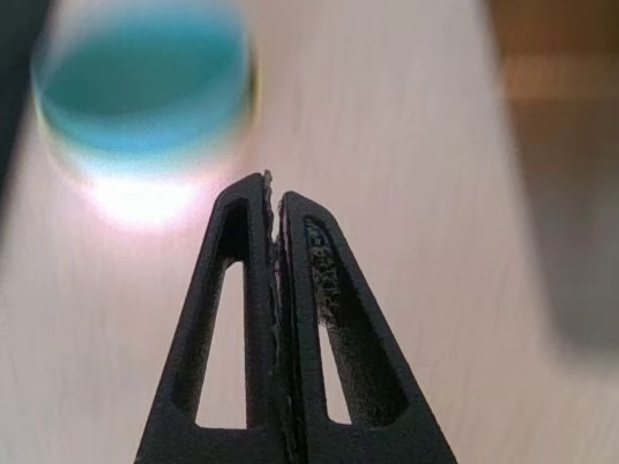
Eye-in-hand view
point <128, 15> camera depth = 16.6 inches
lens-to-point <180, 9> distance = 16.6 inches
camera-to-point <380, 221> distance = 17.1 inches
point <200, 95> z distance from camera = 16.6 inches
point <579, 95> vs point <180, 209> nearer camera = Point <180, 209>
point <564, 207> depth estimate = 27.0 inches
true distance point <180, 9> to point <564, 207> = 16.0 inches
spatial distance point <180, 209> to point <200, 95> = 2.6 inches
